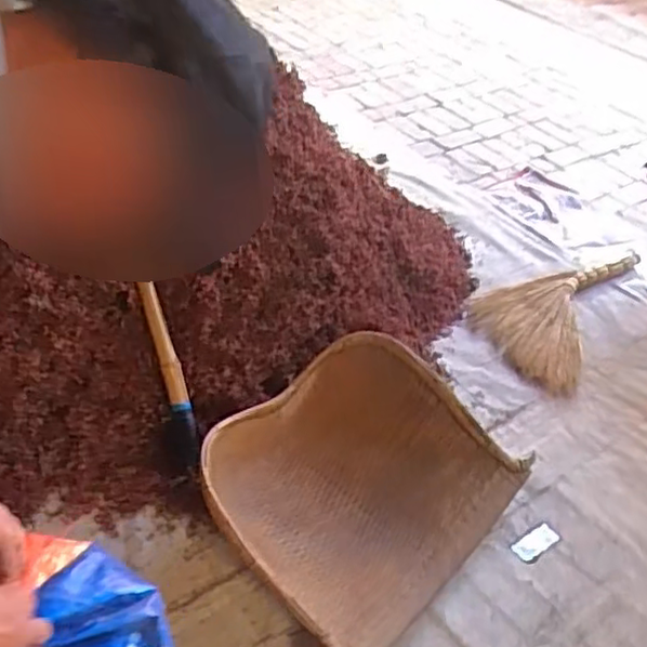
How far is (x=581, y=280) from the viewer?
7.172ft

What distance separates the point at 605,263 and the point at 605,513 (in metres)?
0.915

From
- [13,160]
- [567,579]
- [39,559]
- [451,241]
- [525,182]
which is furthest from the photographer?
[525,182]

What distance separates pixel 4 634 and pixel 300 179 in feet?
4.398

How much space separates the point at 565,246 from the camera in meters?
2.337

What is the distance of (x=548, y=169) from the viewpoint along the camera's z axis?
8.642ft

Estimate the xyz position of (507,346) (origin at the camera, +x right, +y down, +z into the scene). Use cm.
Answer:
(50.2, 6.3, 195.8)

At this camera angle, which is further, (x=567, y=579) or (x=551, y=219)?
(x=551, y=219)

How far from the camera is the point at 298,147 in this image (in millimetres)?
1866

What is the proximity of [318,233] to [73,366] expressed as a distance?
669 mm

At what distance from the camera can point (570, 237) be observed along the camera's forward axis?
2.371 metres

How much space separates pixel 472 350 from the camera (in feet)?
6.413

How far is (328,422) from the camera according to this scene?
1674mm

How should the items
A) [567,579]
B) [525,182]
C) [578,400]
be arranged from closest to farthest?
[567,579] → [578,400] → [525,182]

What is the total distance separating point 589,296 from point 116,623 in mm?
1733

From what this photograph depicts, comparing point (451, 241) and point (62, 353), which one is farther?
point (451, 241)

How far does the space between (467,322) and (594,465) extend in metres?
0.514

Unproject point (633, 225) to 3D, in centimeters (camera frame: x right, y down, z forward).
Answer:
(103.5, -32.6, 241.3)

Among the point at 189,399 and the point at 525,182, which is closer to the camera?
the point at 189,399

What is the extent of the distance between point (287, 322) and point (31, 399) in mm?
593

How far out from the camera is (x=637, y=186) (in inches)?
100.01

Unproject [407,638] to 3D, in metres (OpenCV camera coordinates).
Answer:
(0.162, 0.607, 1.369)

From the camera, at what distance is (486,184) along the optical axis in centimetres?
257.7
